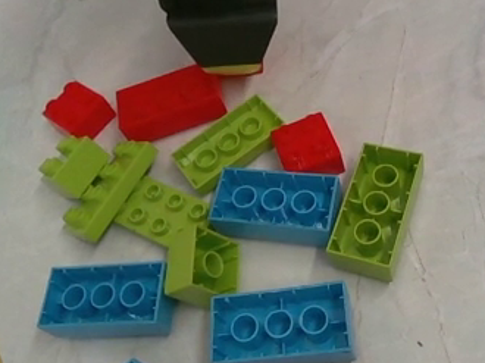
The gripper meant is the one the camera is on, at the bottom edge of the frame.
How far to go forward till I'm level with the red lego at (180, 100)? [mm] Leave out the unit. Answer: 257
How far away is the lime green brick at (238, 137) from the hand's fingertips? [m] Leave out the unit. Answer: 0.248
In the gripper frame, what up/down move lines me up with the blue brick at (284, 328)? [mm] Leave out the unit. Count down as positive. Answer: +119
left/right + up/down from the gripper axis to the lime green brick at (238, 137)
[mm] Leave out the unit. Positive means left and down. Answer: (+26, +72)
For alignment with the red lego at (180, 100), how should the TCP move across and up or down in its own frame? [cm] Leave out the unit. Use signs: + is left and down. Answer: (+6.3, +5.8)
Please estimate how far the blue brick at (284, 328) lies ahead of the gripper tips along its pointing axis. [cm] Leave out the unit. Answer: 13.1
